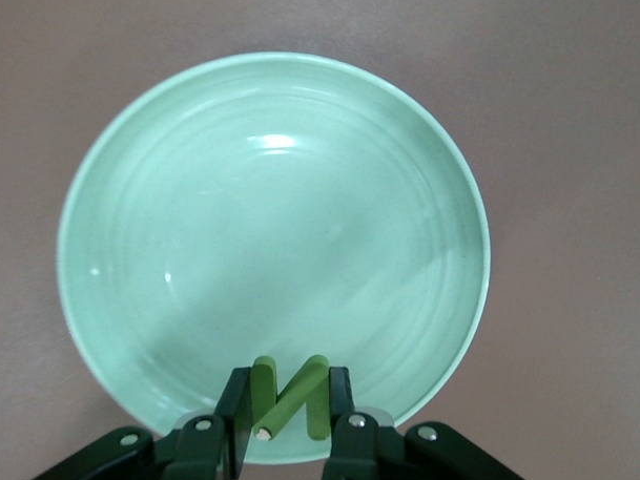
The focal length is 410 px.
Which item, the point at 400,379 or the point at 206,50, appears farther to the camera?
the point at 400,379

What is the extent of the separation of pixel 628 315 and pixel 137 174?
0.281 metres

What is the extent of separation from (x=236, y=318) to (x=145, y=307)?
0.046m

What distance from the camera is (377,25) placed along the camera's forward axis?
18.9cm

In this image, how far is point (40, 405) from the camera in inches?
8.68

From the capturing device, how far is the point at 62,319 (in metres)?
0.210

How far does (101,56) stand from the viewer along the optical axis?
182 mm

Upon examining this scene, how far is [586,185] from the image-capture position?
0.710 feet

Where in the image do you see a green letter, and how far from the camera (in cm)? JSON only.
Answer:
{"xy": [290, 398], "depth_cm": 15.2}

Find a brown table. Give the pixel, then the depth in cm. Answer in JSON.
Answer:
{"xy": [566, 113], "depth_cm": 20.6}

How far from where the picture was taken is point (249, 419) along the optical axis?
0.148m

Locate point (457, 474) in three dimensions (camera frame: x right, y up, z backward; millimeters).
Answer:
(32, -54, -93)

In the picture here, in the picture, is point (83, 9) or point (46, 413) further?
point (46, 413)

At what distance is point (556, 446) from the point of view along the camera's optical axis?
257 millimetres

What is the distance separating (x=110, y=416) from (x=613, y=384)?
0.299m

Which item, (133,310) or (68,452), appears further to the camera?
(68,452)

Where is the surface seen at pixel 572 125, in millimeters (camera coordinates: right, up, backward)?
(129, 59, -208)

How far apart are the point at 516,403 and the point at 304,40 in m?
0.238

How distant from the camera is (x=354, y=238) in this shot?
210 millimetres

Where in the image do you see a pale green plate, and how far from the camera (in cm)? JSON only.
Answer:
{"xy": [189, 251], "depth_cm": 20.3}
